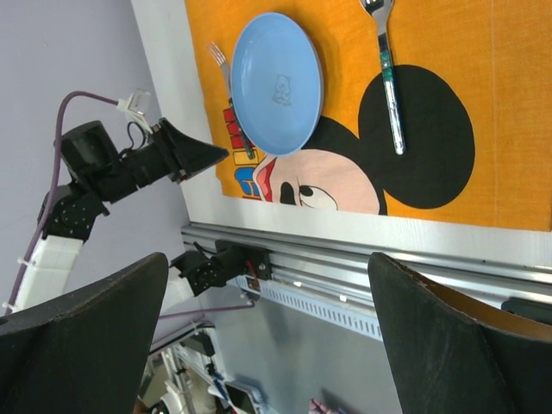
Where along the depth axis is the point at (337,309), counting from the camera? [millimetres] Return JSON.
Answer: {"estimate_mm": 565}
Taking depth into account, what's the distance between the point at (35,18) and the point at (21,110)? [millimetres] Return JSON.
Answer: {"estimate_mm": 210}
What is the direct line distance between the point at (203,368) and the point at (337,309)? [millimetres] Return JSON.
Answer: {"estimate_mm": 784}
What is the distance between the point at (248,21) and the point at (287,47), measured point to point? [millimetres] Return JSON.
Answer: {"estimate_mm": 100}
